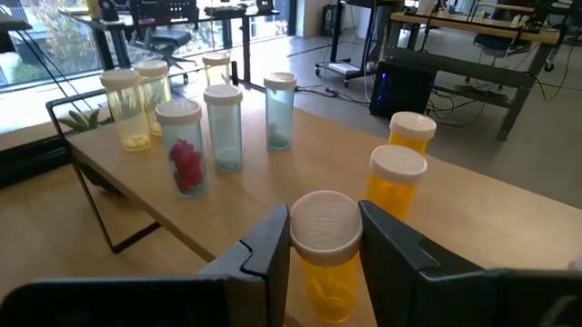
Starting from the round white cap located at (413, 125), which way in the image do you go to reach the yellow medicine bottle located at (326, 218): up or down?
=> down
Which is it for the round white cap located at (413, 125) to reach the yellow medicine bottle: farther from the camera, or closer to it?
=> closer
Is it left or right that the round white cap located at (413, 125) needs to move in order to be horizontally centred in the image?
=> left
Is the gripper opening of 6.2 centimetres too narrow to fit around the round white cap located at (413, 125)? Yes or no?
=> no
